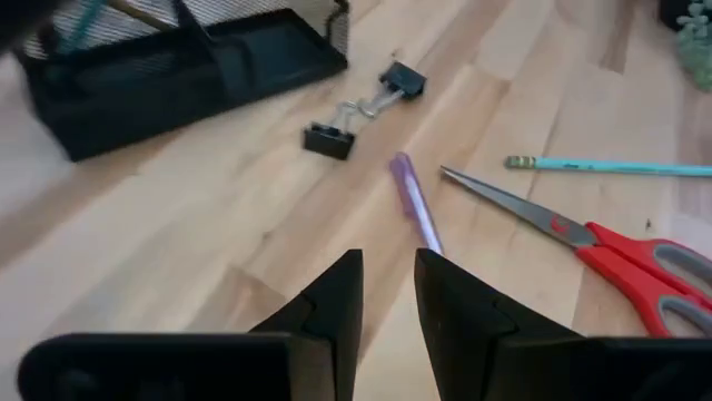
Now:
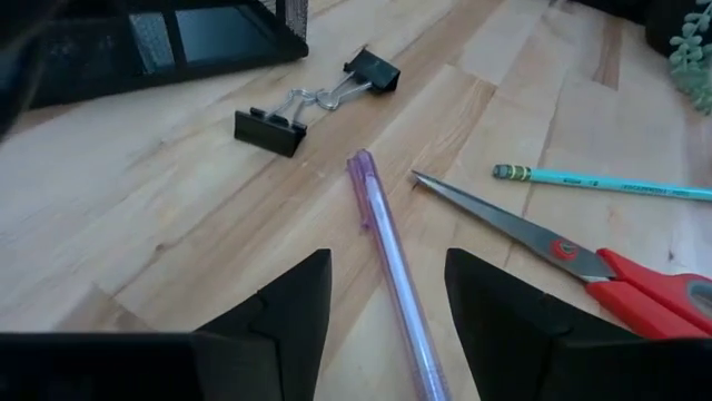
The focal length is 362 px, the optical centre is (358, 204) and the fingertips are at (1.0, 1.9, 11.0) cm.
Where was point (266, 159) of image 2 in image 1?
[328, 164]
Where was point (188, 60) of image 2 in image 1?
[257, 82]
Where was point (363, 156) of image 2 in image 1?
[401, 157]
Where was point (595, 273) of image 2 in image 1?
[583, 241]
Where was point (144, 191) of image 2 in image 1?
[245, 194]
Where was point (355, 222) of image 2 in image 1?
[399, 211]
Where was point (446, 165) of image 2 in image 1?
[467, 158]
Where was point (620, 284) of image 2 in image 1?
[601, 249]
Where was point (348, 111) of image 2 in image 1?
[387, 117]
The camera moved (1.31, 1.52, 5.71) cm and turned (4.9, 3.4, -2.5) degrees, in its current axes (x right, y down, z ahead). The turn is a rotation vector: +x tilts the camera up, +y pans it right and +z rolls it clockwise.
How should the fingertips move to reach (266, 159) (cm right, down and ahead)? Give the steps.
Same point in image 1: (328, 164)
Lens distortion: small
Without the rotation = (328, 164) rotated by (-4.9, -3.4, 2.5) degrees = (308, 193)
Disparity in x = 308 - 266 = 42 px
Pixels from centre = 308 - 358 = -50 px
Depth = (focal length · move right - pixels from centre · move ahead) / disparity = (362 · 1.31 - (-50) · 5.71) / 42 = (474.22 - (-285.5)) / 42 = 759.72 / 42 = 18.1 cm
Right of the camera = (x - centre x) · depth / focal length = (266 - 358) · 18.1 / 362 = -4.6 cm
Down from the camera = (y - centre y) · depth / focal length = (159 - 204) · 18.1 / 362 = -2.3 cm
From the fingertips = (right, down, depth) - fingertips = (-4.6, -2.3, 18.1) - (1.0, 1.9, 11.0) = (-5.6, -4.2, 7.1) cm
Would the fingertips close on that exact spot? no
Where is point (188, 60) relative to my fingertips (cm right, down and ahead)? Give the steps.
Same point in image 1: (257, 82)
Lens distortion: small
Without the rotation = (257, 82) rotated by (-4.9, -3.4, 2.5) degrees = (241, 109)
Disparity in x = 241 - 188 = 53 px
Pixels from centre = 241 - 358 = -117 px
Depth = (focal length · move right - pixels from centre · move ahead) / disparity = (362 · 1.31 - (-117) · 5.71) / 53 = (474.22 - (-668.07)) / 53 = 1142.29 / 53 = 21.6 cm
Right of the camera = (x - centre x) · depth / focal length = (188 - 358) · 21.6 / 362 = -10.1 cm
Down from the camera = (y - centre y) · depth / focal length = (60 - 204) · 21.6 / 362 = -8.6 cm
From the fingertips = (right, down, depth) - fingertips = (-10.1, -8.6, 21.6) - (1.0, 1.9, 11.0) = (-11.1, -10.5, 10.6) cm
Would the fingertips close on that exact spot? no
